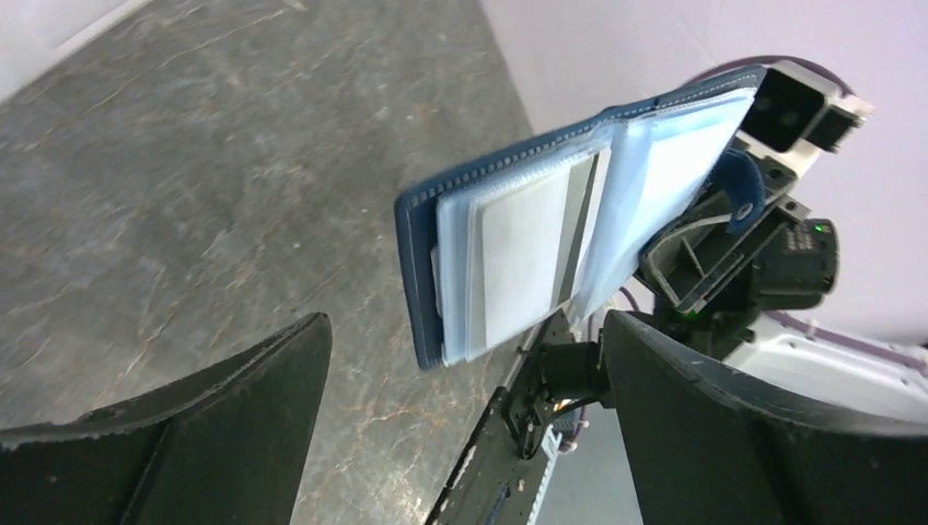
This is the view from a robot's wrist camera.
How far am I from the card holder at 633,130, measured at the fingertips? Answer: around 3 inches
